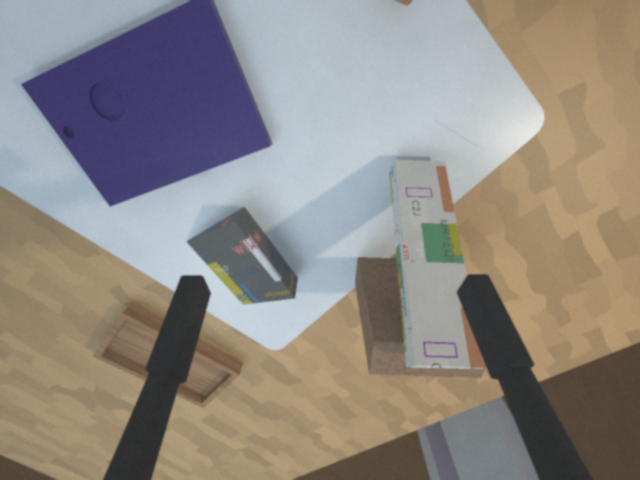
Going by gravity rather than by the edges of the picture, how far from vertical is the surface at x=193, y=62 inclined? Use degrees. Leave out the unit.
90

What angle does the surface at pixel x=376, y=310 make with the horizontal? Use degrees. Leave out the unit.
90

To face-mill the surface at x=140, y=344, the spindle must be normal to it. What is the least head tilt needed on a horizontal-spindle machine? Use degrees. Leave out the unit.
90

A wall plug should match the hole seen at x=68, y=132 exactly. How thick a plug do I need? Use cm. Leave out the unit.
1

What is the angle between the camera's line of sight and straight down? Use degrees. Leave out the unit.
27

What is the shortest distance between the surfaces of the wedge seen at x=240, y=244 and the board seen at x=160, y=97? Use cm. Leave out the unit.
4

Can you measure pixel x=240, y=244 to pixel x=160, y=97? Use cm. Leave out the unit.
13

